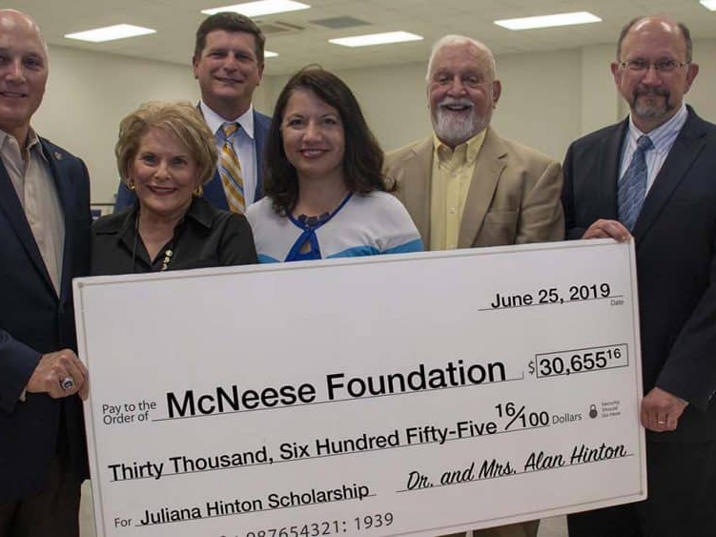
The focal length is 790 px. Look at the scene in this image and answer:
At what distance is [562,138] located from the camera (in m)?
15.9

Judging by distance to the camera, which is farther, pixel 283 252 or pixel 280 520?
pixel 283 252

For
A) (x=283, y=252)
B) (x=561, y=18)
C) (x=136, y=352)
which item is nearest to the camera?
(x=136, y=352)

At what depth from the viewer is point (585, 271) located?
2.07 m

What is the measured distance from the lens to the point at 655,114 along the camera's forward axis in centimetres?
231

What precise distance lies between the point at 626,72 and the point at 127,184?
1.46 metres

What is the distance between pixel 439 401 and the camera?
196 cm

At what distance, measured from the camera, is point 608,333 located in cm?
209

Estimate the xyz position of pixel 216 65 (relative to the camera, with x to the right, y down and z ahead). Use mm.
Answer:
(-476, -685, 2664)

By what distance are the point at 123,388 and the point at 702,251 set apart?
1.55m

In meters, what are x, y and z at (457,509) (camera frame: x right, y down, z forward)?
(0.24, 0.60, 1.97)

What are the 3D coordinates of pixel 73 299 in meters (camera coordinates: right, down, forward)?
(-0.63, 0.07, 1.75)

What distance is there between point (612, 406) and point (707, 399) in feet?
0.85

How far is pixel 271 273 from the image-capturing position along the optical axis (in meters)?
1.86

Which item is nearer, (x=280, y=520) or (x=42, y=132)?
(x=280, y=520)

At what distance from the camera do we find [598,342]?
208cm

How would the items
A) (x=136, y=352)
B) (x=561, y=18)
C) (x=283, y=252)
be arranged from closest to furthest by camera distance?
1. (x=136, y=352)
2. (x=283, y=252)
3. (x=561, y=18)

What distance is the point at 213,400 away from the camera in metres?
1.82

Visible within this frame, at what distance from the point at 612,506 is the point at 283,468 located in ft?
3.37

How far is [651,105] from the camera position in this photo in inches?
90.7

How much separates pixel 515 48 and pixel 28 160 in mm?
14061

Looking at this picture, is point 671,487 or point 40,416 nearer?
point 40,416

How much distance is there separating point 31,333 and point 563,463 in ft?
4.44
